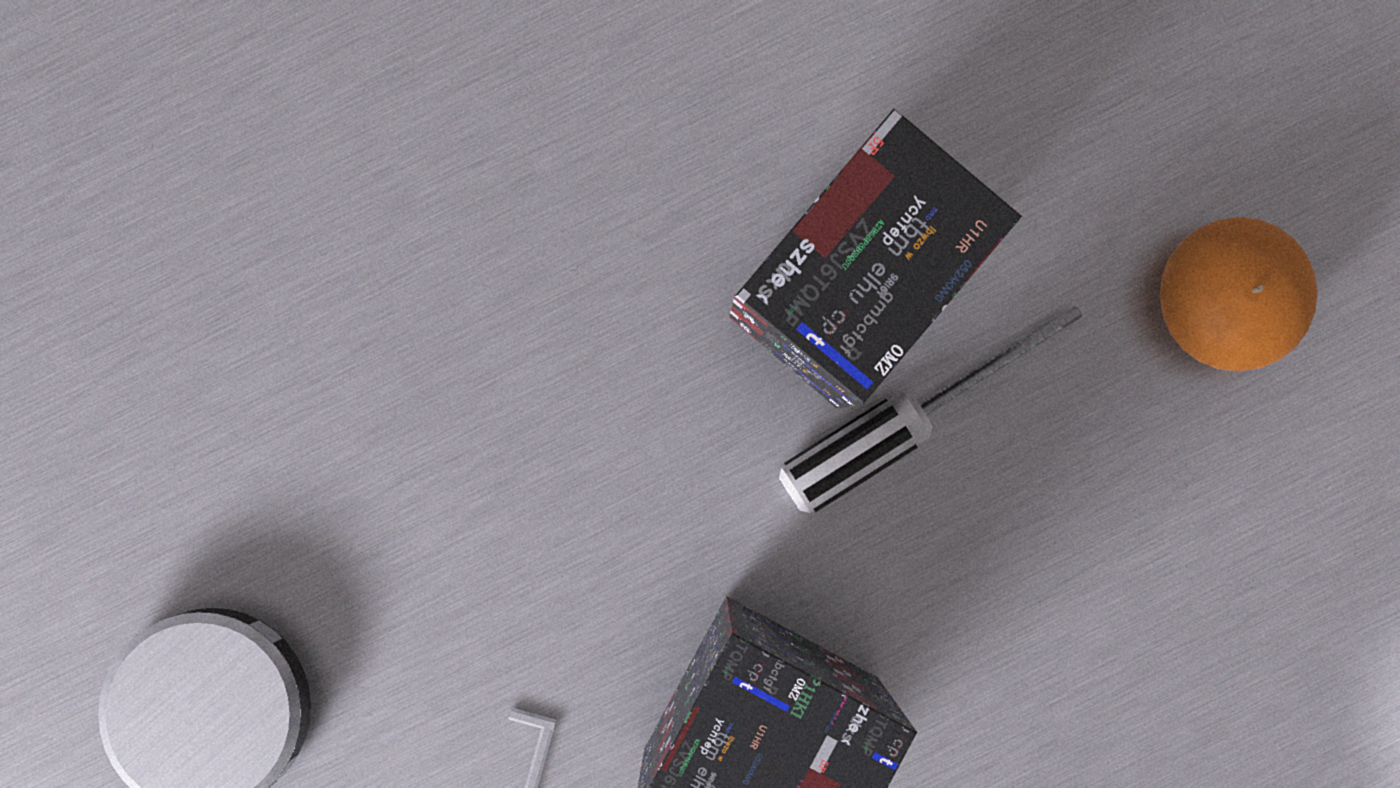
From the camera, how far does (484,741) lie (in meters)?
1.034

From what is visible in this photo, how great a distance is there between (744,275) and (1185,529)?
0.221 metres

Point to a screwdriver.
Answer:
[887, 432]

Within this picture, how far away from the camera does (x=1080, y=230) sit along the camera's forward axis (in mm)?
1037

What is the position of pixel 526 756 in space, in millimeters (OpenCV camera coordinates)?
(-75, 157, 1033)

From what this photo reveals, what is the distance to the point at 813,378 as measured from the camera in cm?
96.2

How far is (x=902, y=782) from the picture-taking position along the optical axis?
103.3 centimetres

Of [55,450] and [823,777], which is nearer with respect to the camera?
[823,777]

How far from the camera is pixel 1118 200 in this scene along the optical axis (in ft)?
3.402

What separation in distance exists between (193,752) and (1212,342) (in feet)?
1.500

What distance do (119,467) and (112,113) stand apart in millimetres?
154

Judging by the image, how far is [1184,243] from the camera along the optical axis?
1.001 metres

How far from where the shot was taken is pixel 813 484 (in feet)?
3.318

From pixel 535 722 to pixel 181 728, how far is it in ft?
0.489

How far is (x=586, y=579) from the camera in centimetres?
103.5

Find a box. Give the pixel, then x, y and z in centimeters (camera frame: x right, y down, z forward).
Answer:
[872,263], at (6.3, -4.7, 86.8)

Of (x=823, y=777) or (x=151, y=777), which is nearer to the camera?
(x=823, y=777)

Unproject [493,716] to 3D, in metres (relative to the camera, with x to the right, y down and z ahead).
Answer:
(-0.089, 0.140, 1.034)
